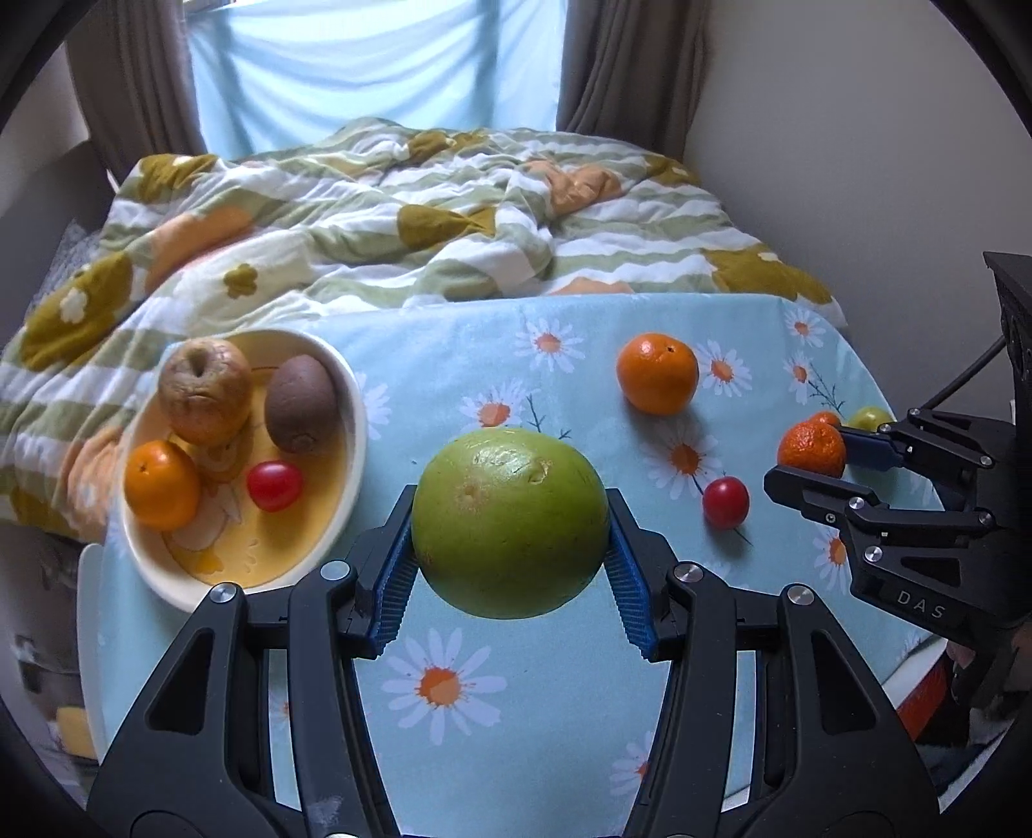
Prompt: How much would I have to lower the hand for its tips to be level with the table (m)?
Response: 0.095

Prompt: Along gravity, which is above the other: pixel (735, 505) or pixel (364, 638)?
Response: pixel (364, 638)

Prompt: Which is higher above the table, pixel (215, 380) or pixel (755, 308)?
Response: pixel (215, 380)

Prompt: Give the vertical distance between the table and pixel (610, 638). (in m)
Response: 0.000

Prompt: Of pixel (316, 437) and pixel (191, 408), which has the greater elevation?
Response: pixel (191, 408)

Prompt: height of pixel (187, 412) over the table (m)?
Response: 0.060

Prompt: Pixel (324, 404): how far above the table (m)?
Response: 0.035

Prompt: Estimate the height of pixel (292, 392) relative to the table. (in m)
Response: 0.044

